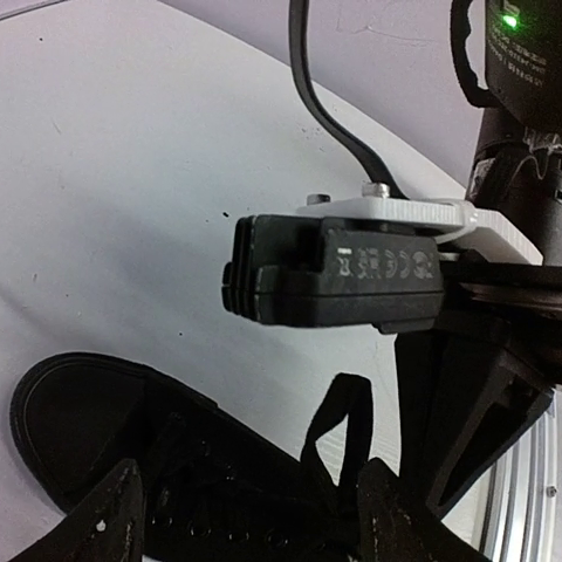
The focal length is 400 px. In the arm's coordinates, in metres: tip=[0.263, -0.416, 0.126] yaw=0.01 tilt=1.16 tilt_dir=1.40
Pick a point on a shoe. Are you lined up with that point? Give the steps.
Shoe: at (227, 497)
Spot straight below the gripper: (189, 500)
Offset right in the picture ~ 0.015 m
Offset up in the picture ~ 0.003 m
Picture right, in the arm's axes = (cos(yaw), sin(yaw)) = (cos(0.01), sin(0.01)) = (1.000, 0.010)
Picture up, in the arm's axes = (-sin(yaw), cos(yaw)) = (-0.010, 1.000)
Move = offset right * picture right + offset up * picture up = 0.015 * (1.000, 0.010) + 0.003 * (-0.010, 1.000) = (0.015, 0.003) m
Goal = tip + move = (0.263, -0.416) + (0.015, 0.003) = (0.278, -0.413) m
Length of the move = sqrt(0.015**2 + 0.003**2) = 0.015 m
Lined up (within 0.02 m)? 0.015 < 0.02, so yes
